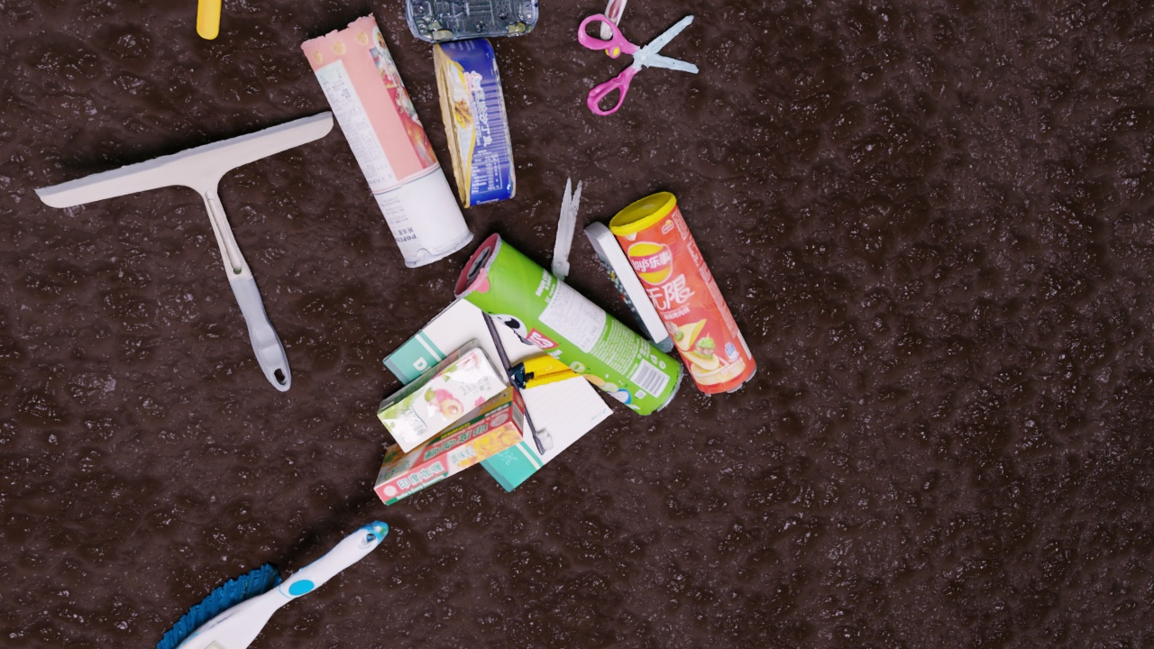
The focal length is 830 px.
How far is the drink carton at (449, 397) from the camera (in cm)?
83.5
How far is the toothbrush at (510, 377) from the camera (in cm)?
86.3
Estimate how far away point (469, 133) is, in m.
0.737
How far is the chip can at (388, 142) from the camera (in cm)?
75.2
